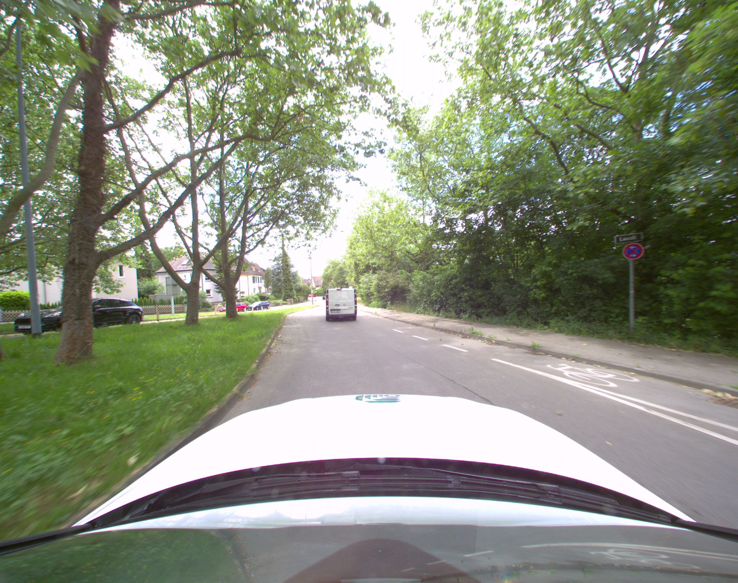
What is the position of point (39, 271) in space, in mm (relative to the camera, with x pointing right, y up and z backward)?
(-11284, 623, -9302)

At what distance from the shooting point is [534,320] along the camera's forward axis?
10341 mm

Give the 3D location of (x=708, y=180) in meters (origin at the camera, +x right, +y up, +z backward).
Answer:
(5.30, 1.72, -4.38)

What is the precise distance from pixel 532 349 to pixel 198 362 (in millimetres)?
7665

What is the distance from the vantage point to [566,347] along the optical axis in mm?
6741

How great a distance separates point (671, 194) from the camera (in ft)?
15.9

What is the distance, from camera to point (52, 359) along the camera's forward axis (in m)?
6.26

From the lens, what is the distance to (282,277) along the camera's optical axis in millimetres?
79551

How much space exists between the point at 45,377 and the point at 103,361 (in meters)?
1.15

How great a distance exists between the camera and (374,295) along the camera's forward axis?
92.1ft

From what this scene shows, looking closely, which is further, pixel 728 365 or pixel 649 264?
pixel 649 264

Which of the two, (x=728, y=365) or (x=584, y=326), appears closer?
(x=728, y=365)

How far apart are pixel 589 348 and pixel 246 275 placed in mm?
67615

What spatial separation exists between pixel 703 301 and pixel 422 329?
25.1ft

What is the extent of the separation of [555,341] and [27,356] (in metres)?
12.9

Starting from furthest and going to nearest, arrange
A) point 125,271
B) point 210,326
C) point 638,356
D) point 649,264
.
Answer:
1. point 125,271
2. point 210,326
3. point 649,264
4. point 638,356

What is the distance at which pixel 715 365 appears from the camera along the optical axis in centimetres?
489

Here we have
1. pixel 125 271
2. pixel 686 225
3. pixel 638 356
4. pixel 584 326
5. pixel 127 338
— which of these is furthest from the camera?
pixel 125 271

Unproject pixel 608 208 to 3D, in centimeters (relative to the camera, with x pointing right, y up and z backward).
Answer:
(702, 239, -827)

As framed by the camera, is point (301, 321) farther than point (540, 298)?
Yes

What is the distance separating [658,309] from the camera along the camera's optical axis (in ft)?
23.8

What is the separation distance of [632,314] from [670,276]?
190cm

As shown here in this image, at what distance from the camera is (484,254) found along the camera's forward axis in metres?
14.5
